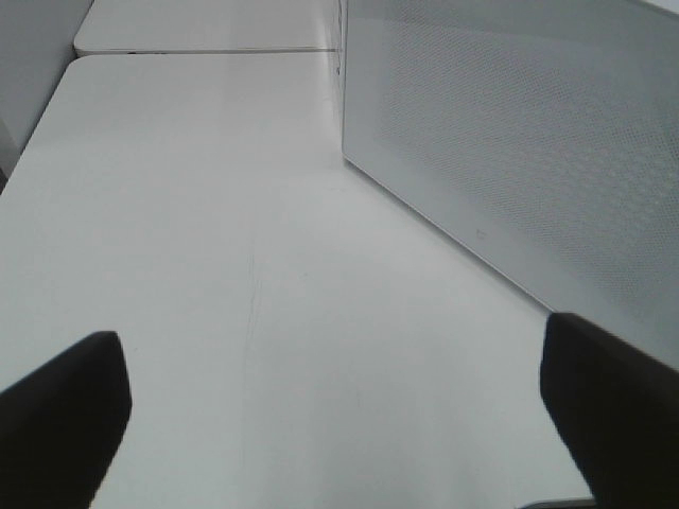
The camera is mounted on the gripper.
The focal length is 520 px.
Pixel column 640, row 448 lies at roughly 8.8 cm from the camera.
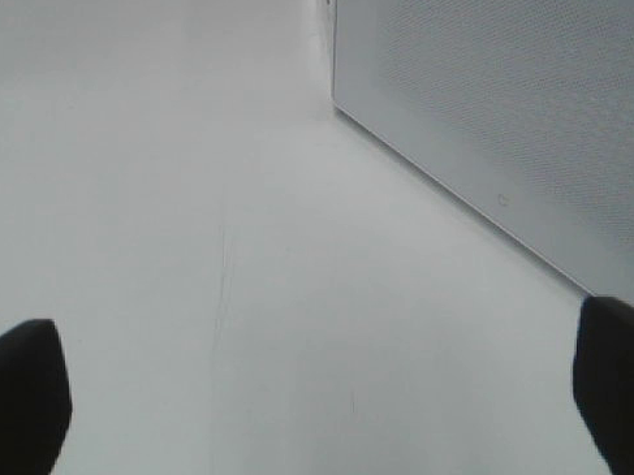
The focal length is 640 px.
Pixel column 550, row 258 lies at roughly 43.6 cm from the camera.
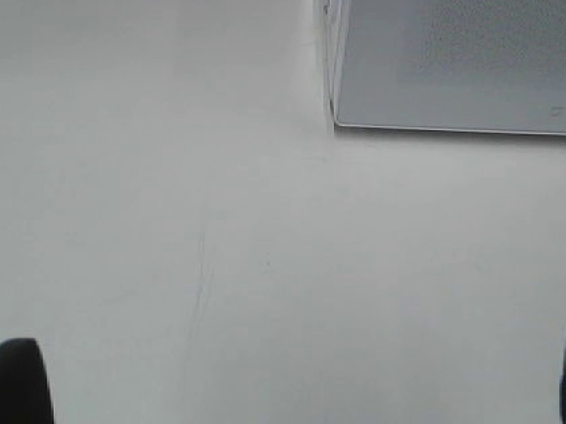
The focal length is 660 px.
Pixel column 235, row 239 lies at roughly 45.8 cm from the camera.
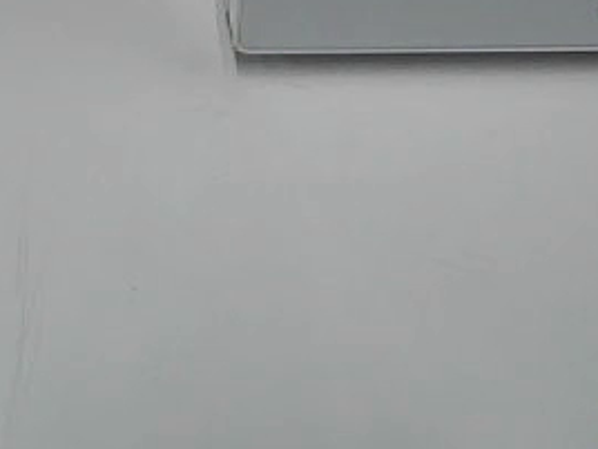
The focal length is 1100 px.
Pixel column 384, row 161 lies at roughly 50.4 cm from the camera.
